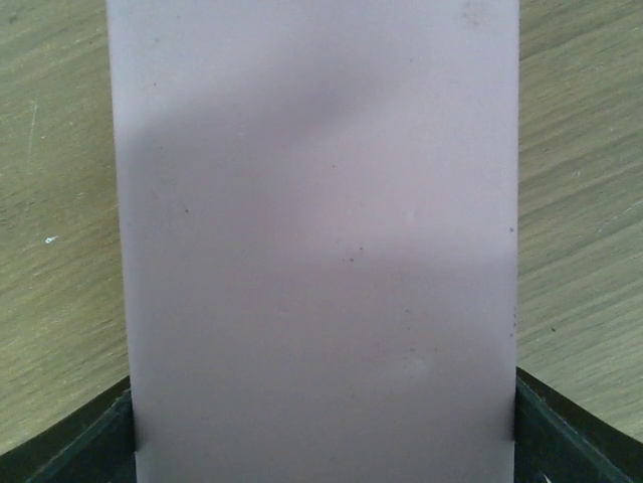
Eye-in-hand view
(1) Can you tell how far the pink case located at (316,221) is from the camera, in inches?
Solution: 2.6 inches.
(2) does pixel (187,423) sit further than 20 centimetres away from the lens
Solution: Nope.
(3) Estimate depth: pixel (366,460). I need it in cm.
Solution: 7.0 centimetres.
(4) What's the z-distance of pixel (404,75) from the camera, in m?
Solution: 0.064 metres.
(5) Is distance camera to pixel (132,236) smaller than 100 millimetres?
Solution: Yep.
